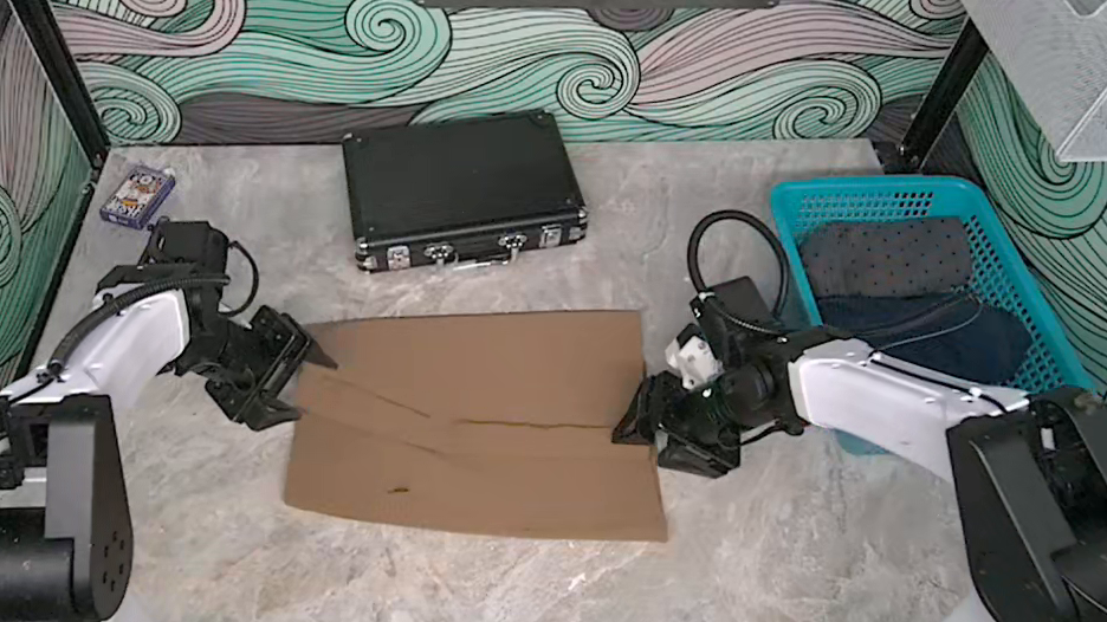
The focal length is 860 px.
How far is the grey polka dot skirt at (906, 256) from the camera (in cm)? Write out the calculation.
Edges: (842, 256), (971, 256)
Real span ≈ 15.1 cm
Span in pixels = 971 − 842 = 129 px
Depth = focal length × real span ÷ span in pixels = 860 × 15.1 ÷ 129 = 100.7 cm
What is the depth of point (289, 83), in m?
1.222
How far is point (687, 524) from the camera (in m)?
0.892
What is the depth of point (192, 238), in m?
0.775
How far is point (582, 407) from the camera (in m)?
0.929
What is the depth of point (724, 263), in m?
1.112
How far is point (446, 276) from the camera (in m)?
1.086
